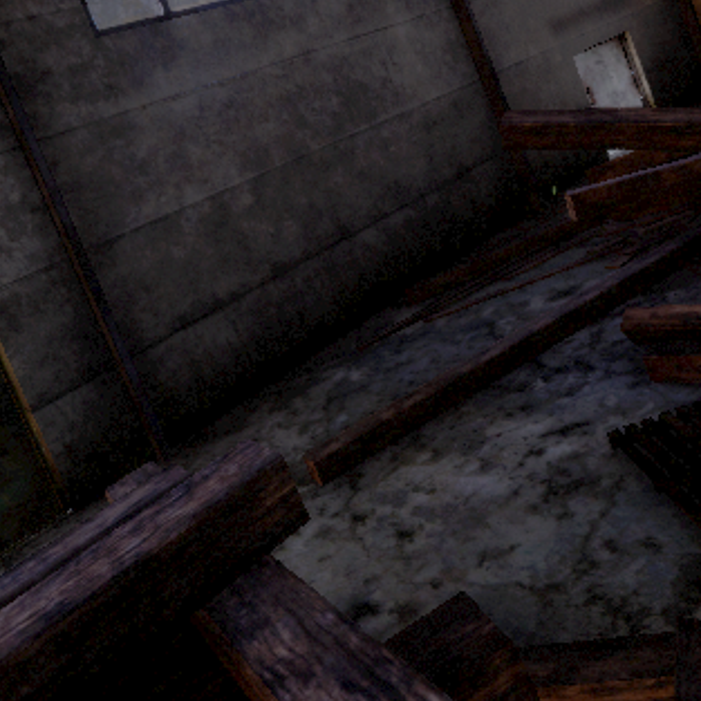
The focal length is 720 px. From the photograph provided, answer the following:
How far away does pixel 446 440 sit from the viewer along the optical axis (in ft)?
20.9

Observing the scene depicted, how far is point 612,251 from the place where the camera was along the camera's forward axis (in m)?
9.16

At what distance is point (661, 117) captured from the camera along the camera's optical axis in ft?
16.4

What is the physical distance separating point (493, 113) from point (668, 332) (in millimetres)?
7572

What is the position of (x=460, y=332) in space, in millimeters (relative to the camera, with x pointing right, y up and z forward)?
(1212, 284, 8614)

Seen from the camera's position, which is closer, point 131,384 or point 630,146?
point 630,146

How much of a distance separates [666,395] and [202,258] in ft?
17.2

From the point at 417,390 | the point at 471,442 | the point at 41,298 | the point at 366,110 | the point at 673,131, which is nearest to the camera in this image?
the point at 673,131

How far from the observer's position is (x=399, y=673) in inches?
64.9

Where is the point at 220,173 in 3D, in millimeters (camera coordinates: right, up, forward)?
(-1682, 2292, 8843)

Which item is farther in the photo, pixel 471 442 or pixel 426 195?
pixel 426 195

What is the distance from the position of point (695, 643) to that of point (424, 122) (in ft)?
32.2

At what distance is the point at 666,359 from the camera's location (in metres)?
5.87

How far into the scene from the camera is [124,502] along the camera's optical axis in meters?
2.42

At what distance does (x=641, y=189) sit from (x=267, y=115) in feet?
16.2

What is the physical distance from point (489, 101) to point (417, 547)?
9.31 m

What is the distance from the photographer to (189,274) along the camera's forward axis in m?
8.57

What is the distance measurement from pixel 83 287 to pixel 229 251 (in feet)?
6.49

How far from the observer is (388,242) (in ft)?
35.2

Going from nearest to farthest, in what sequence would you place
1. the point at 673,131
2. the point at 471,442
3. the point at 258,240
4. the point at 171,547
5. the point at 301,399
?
the point at 171,547
the point at 673,131
the point at 471,442
the point at 301,399
the point at 258,240

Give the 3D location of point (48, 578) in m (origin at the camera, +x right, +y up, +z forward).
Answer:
(-0.85, -0.62, 2.06)

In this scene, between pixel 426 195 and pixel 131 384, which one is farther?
pixel 426 195

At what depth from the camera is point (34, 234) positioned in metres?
7.33
